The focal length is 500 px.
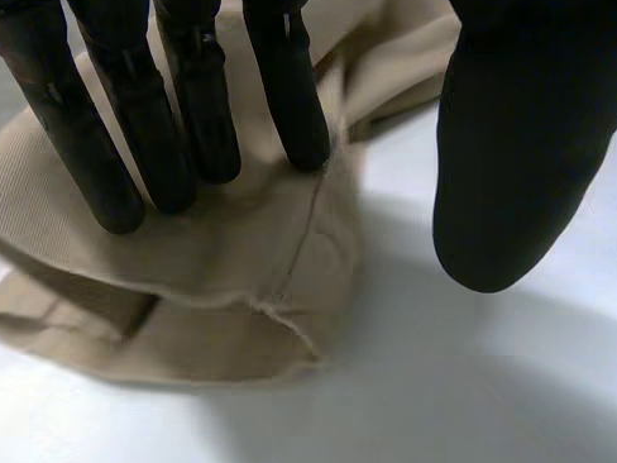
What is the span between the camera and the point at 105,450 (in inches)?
6.05

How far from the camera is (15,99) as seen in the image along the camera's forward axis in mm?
630

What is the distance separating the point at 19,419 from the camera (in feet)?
0.606

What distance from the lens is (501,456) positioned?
11.3cm

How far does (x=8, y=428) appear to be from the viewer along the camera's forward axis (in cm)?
18.4

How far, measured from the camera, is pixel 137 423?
0.157 metres

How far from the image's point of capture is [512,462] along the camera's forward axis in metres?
0.112

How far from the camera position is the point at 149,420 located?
0.510ft
